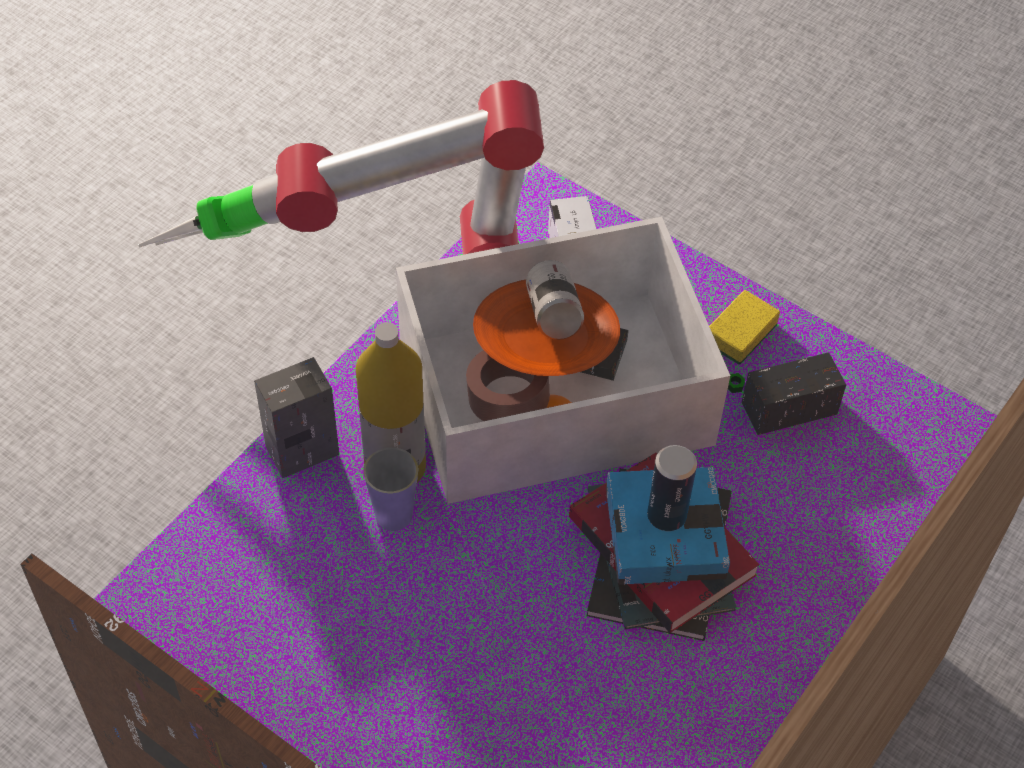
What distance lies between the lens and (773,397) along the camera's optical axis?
7.860ft

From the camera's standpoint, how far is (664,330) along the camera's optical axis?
8.347ft

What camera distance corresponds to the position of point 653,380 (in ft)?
8.201

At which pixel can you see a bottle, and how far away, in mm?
(391, 396), 2195 mm

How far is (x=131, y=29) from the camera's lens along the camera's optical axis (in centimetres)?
393.9

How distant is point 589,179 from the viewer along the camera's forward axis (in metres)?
3.686

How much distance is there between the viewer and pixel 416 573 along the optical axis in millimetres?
2302

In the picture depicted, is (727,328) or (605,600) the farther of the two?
(727,328)

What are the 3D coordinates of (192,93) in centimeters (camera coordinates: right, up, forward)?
(-72.6, 66.0, 381.8)

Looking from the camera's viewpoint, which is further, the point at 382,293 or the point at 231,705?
the point at 382,293

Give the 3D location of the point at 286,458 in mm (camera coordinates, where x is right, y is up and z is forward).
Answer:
(-316, -104, 2355)

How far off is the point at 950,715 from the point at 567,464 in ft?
3.329

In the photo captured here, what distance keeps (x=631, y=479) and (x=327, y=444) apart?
0.436 metres

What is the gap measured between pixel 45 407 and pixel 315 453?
3.666 ft

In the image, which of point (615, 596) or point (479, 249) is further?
point (479, 249)

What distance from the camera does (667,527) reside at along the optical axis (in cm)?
222.2

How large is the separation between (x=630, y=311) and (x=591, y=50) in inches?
59.35

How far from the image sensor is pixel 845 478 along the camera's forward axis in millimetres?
2407
